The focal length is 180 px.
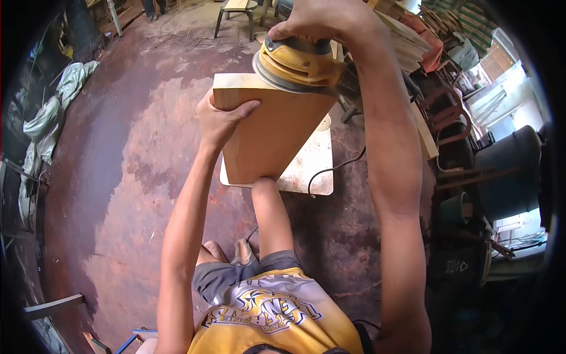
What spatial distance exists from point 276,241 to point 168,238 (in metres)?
0.369

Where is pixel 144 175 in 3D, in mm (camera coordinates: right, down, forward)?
(-883, -68, 996)

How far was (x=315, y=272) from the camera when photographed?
1055 millimetres

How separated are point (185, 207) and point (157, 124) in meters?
1.197

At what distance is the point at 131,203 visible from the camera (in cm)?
92.0

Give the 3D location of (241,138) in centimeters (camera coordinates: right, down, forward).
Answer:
(-7.3, -10.4, 38.2)

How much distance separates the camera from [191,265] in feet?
0.950

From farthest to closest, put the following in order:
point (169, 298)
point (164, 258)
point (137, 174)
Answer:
point (137, 174)
point (164, 258)
point (169, 298)

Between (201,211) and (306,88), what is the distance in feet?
0.871

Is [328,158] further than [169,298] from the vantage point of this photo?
Yes

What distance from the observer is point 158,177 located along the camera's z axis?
101.8 centimetres

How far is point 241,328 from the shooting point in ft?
0.644

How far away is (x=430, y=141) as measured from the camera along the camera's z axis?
0.934 meters

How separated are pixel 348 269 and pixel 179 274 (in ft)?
3.952

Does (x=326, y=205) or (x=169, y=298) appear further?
(x=326, y=205)

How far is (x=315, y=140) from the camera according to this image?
85.2 cm

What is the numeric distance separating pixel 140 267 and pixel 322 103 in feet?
4.157

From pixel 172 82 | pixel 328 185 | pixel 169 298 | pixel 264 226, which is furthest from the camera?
pixel 172 82

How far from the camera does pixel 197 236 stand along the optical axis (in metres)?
0.301

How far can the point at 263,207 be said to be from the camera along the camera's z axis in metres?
0.601

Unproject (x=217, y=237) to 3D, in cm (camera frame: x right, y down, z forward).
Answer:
(-34.8, 30.8, 102.3)

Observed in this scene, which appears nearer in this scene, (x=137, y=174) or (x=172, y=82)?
(x=137, y=174)

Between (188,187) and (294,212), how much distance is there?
34.96 inches
